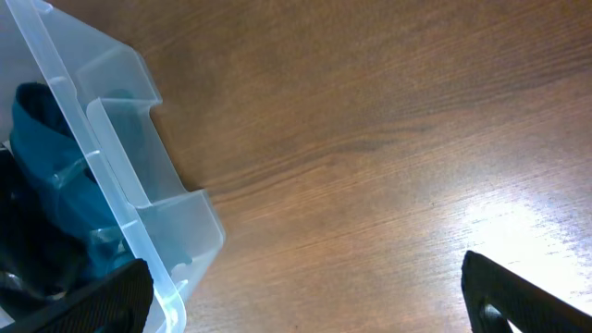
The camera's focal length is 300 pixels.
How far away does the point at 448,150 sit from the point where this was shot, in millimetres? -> About 282 millimeters
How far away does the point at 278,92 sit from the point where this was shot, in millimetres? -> About 299 millimeters
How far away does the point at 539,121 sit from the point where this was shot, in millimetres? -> About 267 millimeters
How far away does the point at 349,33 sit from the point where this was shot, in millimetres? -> About 282 millimeters
